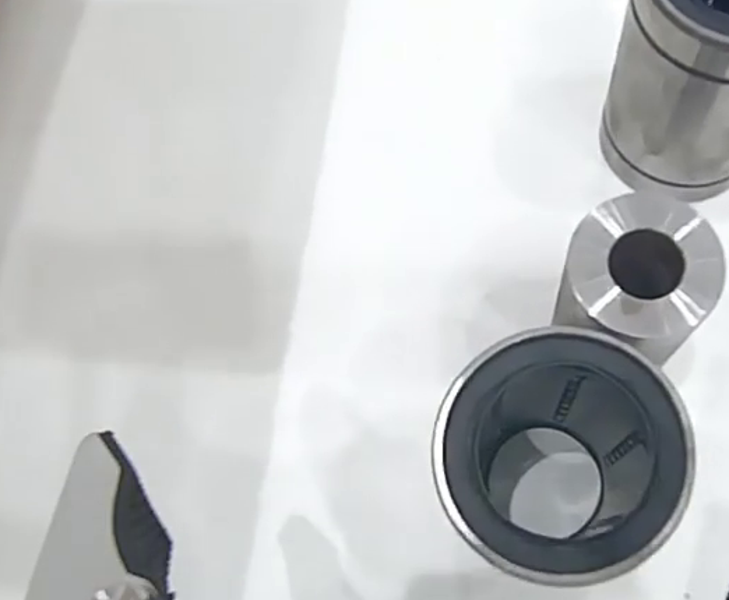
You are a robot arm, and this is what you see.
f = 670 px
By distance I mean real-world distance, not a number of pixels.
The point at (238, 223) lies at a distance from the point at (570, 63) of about 0.13 meters.
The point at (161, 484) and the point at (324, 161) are 0.12 meters apart.
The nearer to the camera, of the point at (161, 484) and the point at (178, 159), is the point at (161, 484).
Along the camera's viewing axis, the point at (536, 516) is 0.18 meters out.
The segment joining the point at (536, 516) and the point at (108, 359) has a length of 0.14 meters.
